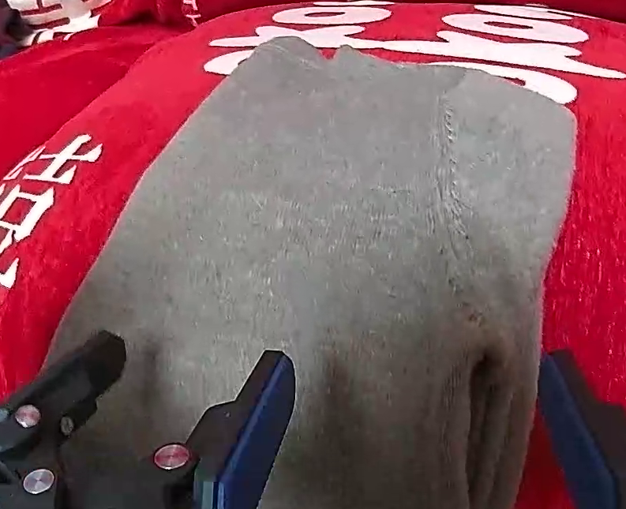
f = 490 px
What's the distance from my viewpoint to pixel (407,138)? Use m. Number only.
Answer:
0.214
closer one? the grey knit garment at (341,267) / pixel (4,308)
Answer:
grey knit garment at (341,267)
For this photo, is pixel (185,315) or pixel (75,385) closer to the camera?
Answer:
pixel (75,385)
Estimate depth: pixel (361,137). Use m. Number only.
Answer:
0.223
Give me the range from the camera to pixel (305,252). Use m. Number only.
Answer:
0.187
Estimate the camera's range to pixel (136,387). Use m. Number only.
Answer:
0.172
